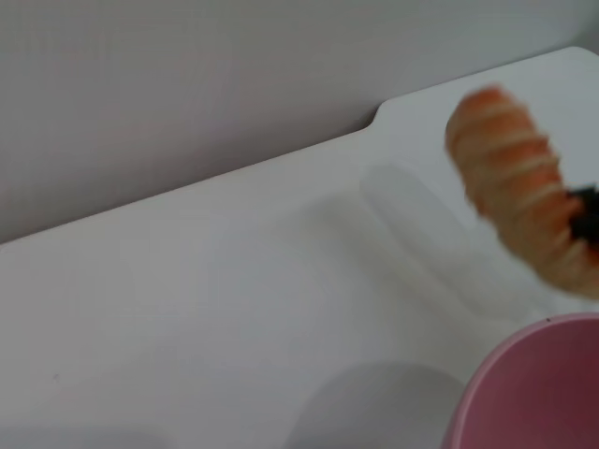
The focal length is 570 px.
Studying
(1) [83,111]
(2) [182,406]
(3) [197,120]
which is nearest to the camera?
(2) [182,406]

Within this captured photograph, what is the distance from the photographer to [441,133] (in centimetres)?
50.2

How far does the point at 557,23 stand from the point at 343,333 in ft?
1.658

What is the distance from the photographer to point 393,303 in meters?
0.354

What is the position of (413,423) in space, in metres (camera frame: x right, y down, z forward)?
(0.063, 0.104, 0.303)

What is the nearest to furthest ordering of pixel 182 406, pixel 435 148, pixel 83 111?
1. pixel 182 406
2. pixel 83 111
3. pixel 435 148

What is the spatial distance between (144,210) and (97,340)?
0.096m

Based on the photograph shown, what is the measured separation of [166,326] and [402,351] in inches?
5.33

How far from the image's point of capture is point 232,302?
0.326 metres

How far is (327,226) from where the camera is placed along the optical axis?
0.387 metres

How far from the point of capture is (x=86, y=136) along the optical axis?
33.4 centimetres

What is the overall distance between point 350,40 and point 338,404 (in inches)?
10.49

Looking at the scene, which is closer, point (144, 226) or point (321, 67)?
point (144, 226)

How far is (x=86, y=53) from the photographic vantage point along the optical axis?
29.7cm

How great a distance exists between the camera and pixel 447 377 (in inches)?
12.91

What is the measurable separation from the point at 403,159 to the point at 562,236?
0.193 metres

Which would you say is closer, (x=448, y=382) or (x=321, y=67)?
(x=448, y=382)

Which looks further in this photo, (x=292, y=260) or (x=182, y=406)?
(x=292, y=260)

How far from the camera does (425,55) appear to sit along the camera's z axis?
511 millimetres

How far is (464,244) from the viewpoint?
408 mm

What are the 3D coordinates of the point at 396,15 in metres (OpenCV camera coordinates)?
(0.079, -0.163, 0.442)

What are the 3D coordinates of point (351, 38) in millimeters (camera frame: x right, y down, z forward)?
(43, -141, 428)
